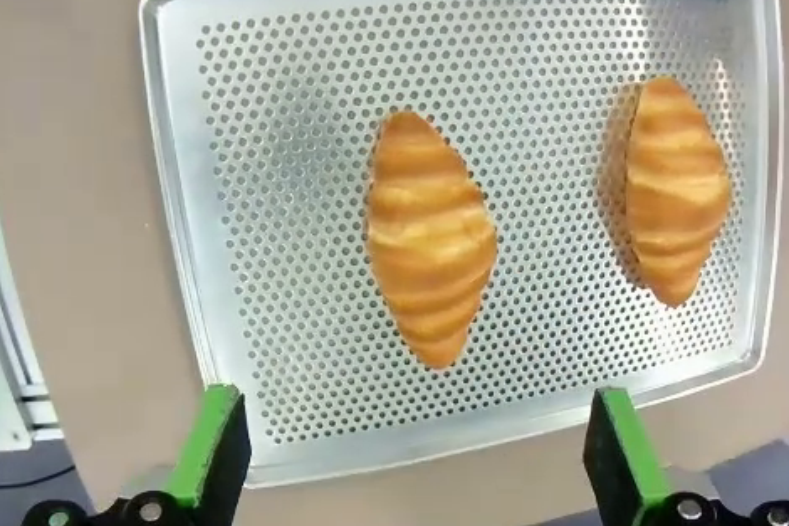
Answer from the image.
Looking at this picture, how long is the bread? Approx. 13.9 centimetres
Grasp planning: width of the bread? Approx. 6.8 centimetres
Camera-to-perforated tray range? Approx. 31.0 centimetres
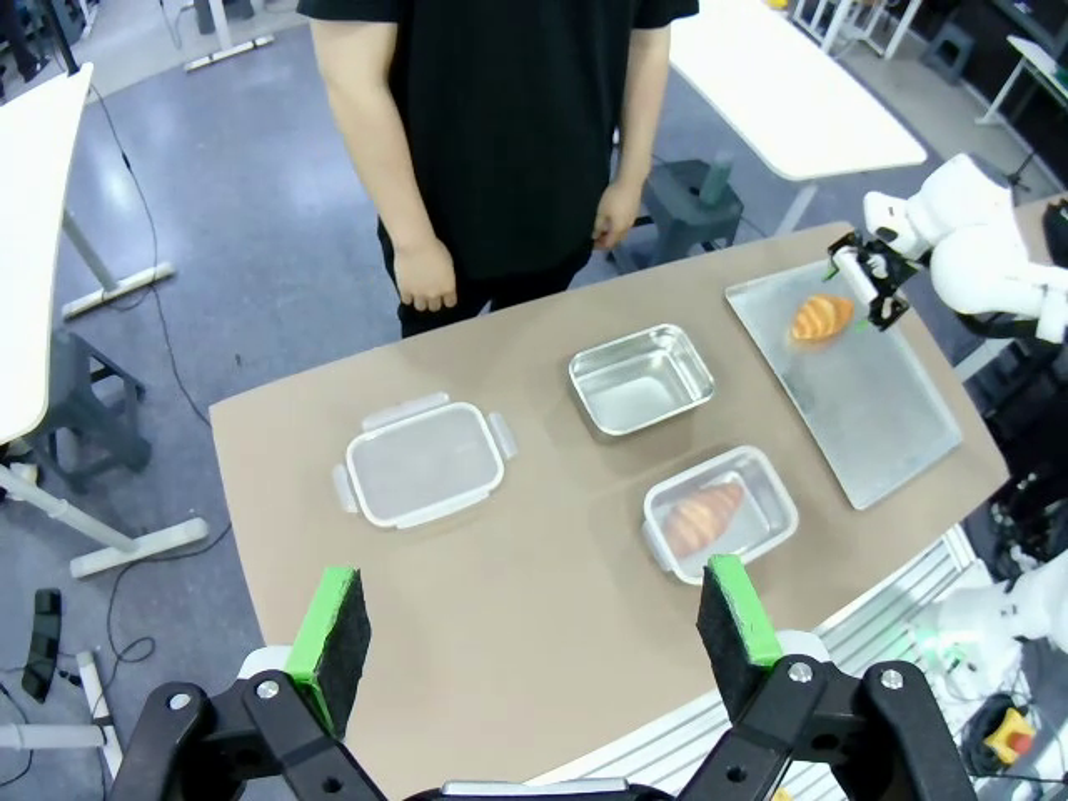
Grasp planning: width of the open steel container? Approx. 17.7 centimetres
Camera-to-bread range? Approx. 89.4 centimetres
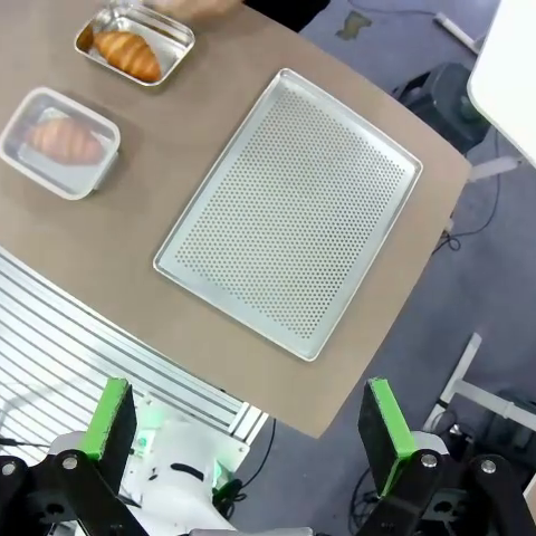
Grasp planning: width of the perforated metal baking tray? Approx. 30.9 centimetres
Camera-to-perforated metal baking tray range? Approx. 65.0 centimetres
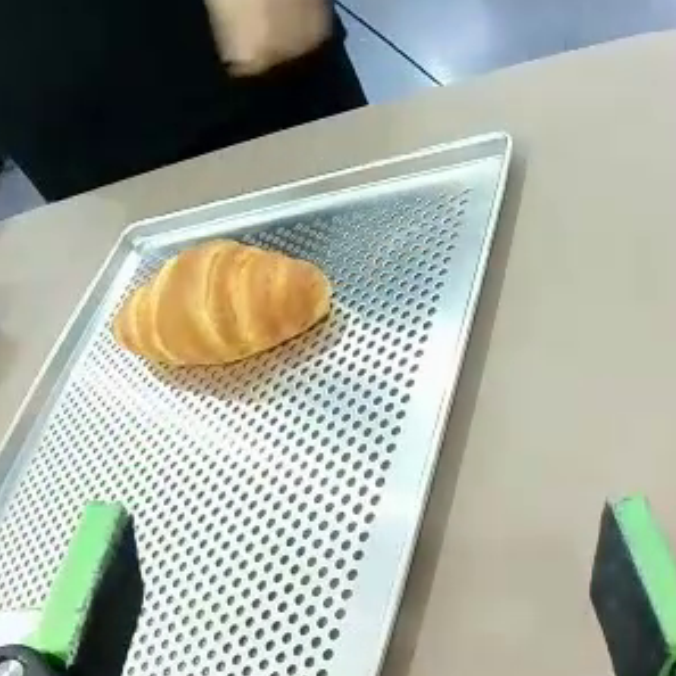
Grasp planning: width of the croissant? Approx. 6.6 centimetres
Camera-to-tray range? Approx. 33.2 centimetres
